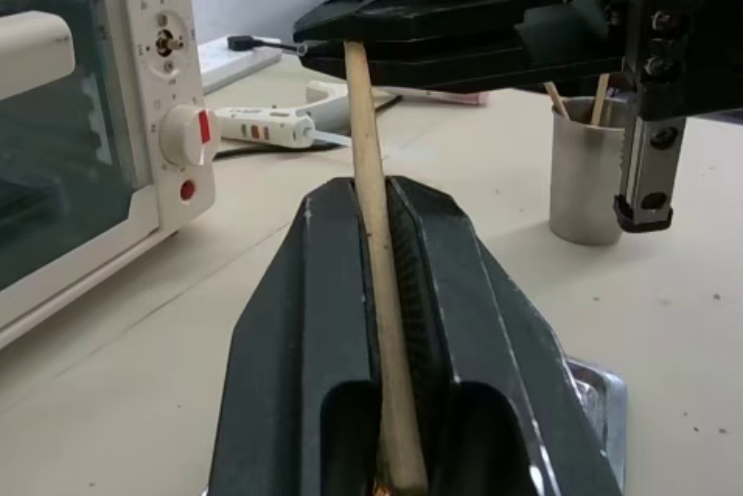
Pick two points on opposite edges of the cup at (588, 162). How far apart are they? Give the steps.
Real size ~ 9.5 cm
Opposite edges: (583, 244), (592, 98)
Size in the image = sqrt((592 - 583)**2 + (244 - 98)**2) = 146 px
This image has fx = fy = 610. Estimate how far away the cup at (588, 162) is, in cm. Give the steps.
Distance from the camera = focal length * real size / size in the image = 610 * 9.5 / 146 = 39.7 cm
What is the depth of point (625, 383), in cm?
28.5
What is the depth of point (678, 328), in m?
0.321
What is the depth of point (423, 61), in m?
0.127
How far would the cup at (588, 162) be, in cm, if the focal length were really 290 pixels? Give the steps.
Distance from the camera = focal length * real size / size in the image = 290 * 9.5 / 146 = 18.9 cm
